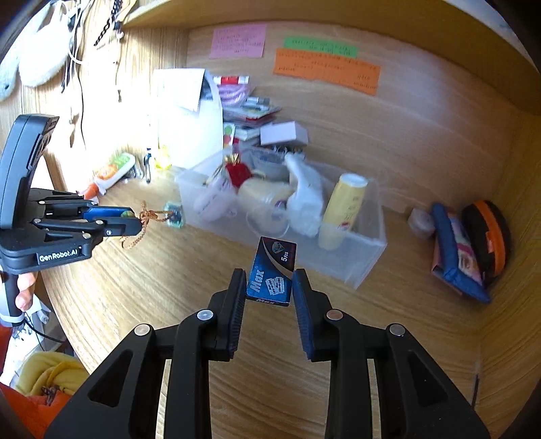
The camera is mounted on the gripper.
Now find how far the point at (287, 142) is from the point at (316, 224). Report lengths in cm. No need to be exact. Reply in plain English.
I get 22 cm.
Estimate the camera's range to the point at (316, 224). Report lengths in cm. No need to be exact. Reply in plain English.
Roughly 20 cm.
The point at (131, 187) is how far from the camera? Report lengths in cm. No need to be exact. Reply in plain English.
Depth: 35 cm.
